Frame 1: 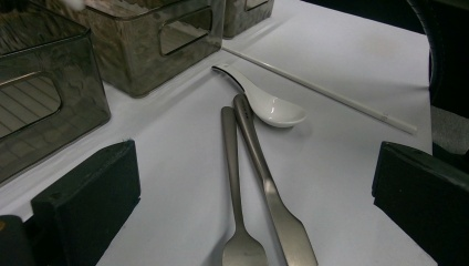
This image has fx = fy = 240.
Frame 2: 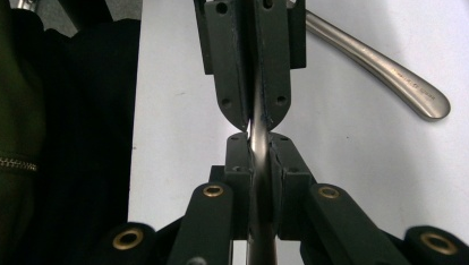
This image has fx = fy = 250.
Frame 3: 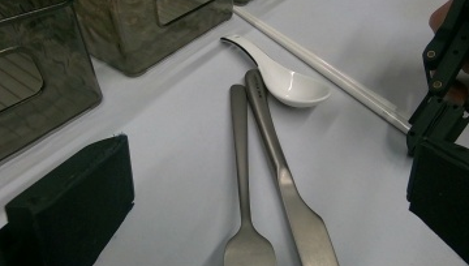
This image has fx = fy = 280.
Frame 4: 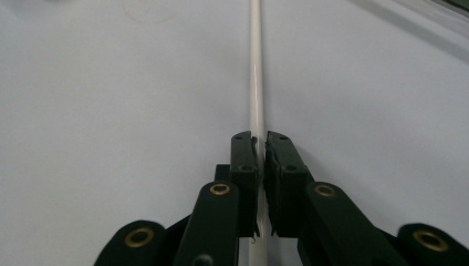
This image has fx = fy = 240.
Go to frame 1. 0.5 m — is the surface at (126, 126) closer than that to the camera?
yep
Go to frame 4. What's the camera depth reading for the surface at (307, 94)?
approx. 0.123 m
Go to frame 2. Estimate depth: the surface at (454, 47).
approx. 0.162 m
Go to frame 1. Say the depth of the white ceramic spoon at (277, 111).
approx. 0.243 m
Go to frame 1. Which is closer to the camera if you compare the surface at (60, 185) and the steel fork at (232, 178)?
the surface at (60, 185)
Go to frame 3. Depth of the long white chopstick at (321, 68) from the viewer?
approx. 0.263 m
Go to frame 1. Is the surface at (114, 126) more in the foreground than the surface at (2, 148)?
nope
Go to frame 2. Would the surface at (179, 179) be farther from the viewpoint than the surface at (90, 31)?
nope
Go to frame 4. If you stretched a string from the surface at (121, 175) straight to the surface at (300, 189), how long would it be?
approx. 0.083 m
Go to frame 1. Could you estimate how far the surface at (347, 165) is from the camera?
approx. 0.208 m
